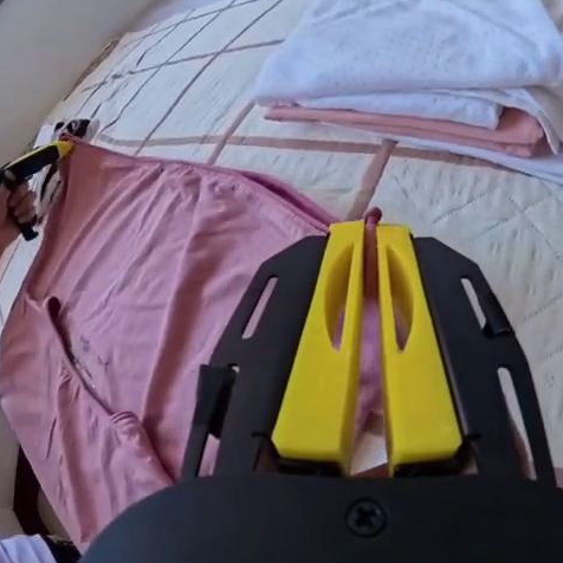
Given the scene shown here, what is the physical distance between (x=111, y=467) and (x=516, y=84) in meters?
0.469

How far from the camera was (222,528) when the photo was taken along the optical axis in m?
0.048

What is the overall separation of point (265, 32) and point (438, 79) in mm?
441

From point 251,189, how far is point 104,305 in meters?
0.230

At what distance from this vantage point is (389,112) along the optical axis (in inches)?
9.19

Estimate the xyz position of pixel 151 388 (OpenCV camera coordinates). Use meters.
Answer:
(-0.123, 0.096, 0.294)

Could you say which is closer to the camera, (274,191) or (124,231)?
(274,191)

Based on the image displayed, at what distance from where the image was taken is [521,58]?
0.462 ft

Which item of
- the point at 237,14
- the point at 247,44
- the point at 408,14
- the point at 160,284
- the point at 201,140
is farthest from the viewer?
the point at 237,14

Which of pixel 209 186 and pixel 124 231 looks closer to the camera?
pixel 209 186

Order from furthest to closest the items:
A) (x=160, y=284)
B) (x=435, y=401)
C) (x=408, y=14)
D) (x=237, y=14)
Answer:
1. (x=237, y=14)
2. (x=160, y=284)
3. (x=408, y=14)
4. (x=435, y=401)

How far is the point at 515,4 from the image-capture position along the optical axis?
0.152m

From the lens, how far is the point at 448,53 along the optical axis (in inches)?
7.11

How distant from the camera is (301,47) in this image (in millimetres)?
281

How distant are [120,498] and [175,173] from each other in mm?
358

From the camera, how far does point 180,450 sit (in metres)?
0.254

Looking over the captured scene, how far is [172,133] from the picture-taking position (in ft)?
1.543

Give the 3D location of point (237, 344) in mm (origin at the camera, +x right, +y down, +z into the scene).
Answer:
(-11, 16, 83)

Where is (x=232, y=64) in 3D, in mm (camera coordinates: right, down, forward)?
(-100, -348, 481)

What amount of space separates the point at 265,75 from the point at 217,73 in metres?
0.248

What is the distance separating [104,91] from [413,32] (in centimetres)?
91.2

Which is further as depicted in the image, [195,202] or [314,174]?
[195,202]

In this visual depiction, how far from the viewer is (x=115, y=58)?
960 mm
